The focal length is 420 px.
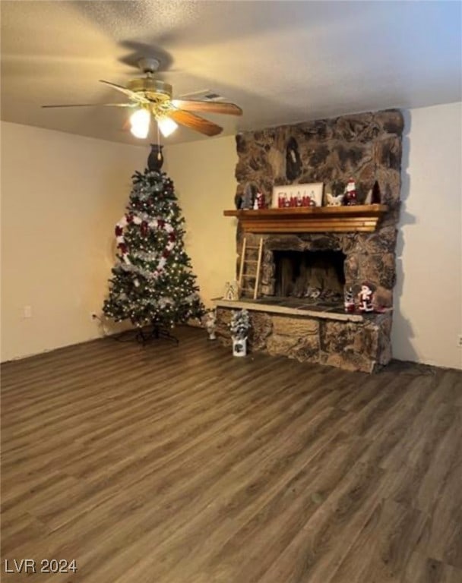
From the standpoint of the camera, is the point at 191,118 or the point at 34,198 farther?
the point at 34,198

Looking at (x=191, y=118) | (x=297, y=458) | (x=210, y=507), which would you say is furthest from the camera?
(x=191, y=118)

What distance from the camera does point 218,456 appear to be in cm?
253

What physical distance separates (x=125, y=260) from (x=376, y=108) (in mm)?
3025

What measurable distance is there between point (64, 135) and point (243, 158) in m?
2.04

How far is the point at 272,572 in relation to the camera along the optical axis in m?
1.68

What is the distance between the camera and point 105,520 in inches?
77.9

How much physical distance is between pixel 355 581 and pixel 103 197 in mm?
4795

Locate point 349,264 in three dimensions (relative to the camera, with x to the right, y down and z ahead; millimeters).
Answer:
(1220, -279, 4371)

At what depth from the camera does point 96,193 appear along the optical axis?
5.20 meters

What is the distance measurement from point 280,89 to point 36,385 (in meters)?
3.22

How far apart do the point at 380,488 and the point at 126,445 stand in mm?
1501

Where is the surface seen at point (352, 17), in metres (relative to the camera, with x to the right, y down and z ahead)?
(0.63, -1.44, 2.21)

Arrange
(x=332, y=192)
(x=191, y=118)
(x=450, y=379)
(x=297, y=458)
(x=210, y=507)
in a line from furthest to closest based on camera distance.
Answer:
(x=332, y=192), (x=450, y=379), (x=191, y=118), (x=297, y=458), (x=210, y=507)

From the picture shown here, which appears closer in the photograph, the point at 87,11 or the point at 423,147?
the point at 87,11

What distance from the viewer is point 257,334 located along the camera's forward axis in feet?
15.0

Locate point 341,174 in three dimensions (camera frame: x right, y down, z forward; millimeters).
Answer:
(1155, -1218, 4422)

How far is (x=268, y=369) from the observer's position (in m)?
4.06

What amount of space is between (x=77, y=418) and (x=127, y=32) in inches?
98.7

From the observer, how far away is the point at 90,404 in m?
3.28

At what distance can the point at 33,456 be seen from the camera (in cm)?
252

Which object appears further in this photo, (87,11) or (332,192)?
(332,192)

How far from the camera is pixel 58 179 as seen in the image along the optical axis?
4.76m
